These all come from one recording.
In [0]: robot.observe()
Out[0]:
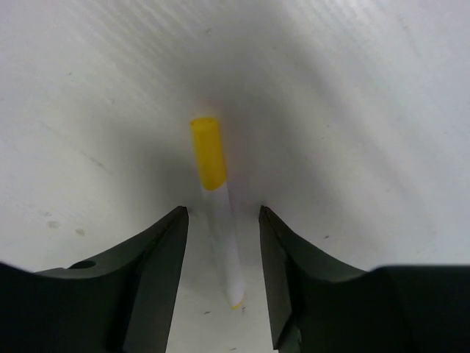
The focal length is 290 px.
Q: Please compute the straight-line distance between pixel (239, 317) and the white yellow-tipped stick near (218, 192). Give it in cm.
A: 11 cm
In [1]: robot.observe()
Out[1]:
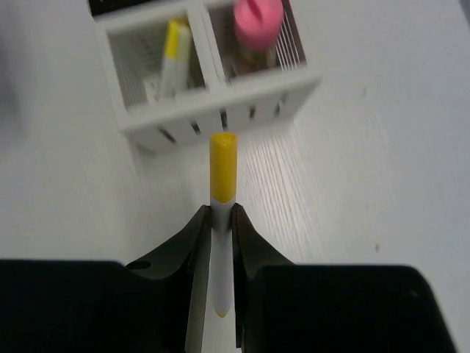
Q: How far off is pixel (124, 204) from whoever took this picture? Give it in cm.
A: 37 cm
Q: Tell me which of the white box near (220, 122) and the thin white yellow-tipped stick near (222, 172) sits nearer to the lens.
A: The thin white yellow-tipped stick
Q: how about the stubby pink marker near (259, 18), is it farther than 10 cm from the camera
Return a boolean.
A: True
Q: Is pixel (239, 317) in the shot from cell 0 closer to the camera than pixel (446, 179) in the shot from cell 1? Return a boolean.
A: True
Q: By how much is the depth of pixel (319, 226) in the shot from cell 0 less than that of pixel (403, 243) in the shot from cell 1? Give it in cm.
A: 22 cm
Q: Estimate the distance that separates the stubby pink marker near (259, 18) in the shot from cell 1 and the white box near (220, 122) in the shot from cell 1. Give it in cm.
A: 11 cm
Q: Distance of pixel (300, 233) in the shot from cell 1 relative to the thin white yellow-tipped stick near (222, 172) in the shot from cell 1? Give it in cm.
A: 27 cm
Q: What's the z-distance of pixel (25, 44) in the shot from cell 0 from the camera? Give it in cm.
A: 11 cm
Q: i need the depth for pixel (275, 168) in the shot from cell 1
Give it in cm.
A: 38 cm
